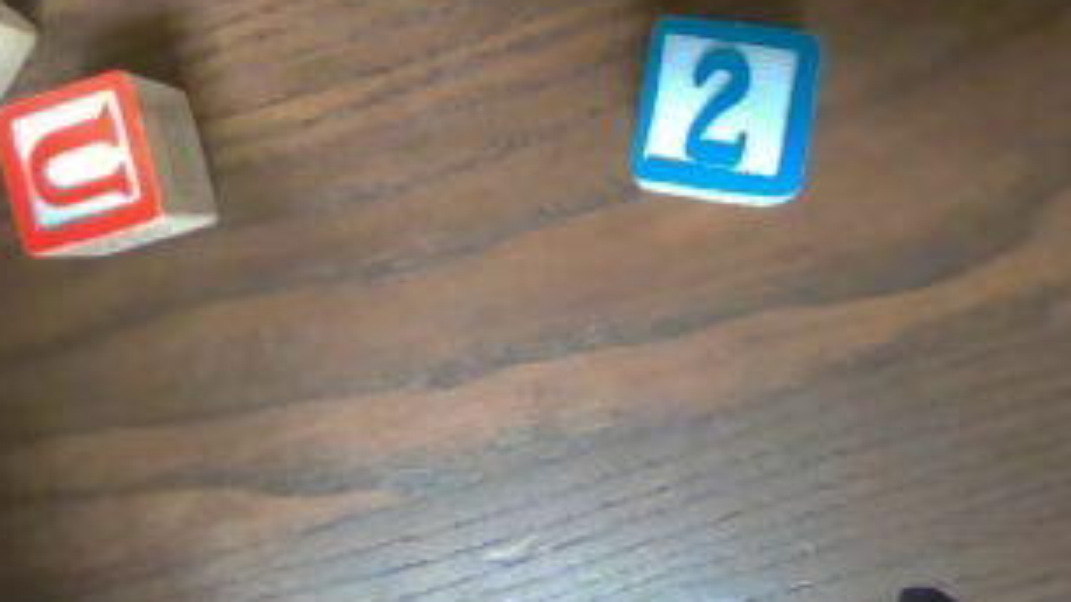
I'd like the distance from the camera to the block at [729, 110].
A. 6.2 cm B. 11.2 cm C. 20.2 cm D. 3.4 cm
C

How far is the red-lettered cube at [99, 141] from the block at [729, 110]?
A. 11.9 cm B. 6.3 cm C. 3.3 cm
A

Can I get the width of the block at [729, 110]?
A. 1.8 cm B. 2.9 cm
B

